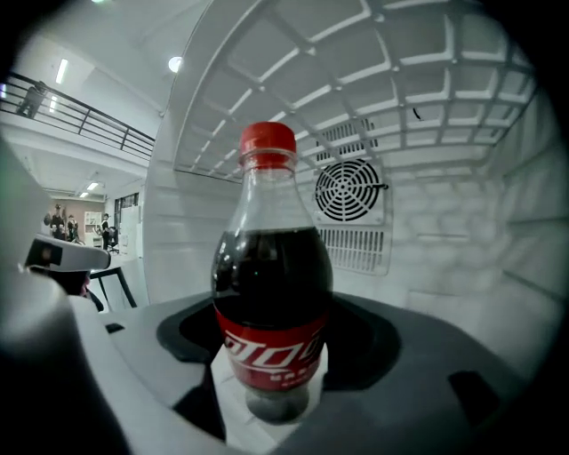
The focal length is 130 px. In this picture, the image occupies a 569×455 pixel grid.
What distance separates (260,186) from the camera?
93 millimetres

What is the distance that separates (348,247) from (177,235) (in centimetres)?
23.8

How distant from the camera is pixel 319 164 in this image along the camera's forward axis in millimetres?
156

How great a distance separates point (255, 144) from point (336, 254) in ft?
0.499

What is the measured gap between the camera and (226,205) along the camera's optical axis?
0.749 ft

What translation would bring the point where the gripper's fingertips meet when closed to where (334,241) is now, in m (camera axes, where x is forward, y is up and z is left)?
(0.059, 0.034, -0.080)

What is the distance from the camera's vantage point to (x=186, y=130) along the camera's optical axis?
0.292 ft

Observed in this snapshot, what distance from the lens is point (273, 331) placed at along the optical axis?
72mm

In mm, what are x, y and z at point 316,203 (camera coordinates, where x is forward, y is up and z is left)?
(185, 34, -53)

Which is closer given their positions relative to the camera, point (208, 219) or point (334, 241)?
point (334, 241)

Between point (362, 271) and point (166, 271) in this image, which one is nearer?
point (362, 271)

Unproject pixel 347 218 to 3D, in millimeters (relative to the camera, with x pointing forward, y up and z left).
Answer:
(152, 10, -83)

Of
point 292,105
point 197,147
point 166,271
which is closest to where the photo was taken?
point 292,105

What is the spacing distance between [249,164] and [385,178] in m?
0.142

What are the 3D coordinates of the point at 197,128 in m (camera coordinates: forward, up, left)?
(0.092, 0.087, 0.071)

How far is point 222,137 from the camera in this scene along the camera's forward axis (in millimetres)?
106

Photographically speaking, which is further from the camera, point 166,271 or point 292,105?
point 166,271

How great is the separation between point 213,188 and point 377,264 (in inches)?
10.15

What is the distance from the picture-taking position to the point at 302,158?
14.5 centimetres

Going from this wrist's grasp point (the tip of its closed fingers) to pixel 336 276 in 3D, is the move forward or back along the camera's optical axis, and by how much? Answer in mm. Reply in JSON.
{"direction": "forward", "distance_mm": 54}

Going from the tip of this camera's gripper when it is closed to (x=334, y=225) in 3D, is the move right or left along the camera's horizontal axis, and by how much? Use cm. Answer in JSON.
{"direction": "right", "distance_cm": 7.9}

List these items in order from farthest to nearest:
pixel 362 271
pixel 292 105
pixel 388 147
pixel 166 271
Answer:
pixel 166 271 > pixel 362 271 > pixel 388 147 > pixel 292 105

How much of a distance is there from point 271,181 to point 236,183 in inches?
6.65

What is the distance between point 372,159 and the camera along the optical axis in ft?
0.410

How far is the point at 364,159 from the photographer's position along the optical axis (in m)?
0.130

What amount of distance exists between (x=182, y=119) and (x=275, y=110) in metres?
0.154

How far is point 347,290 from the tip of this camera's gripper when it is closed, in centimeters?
10.5
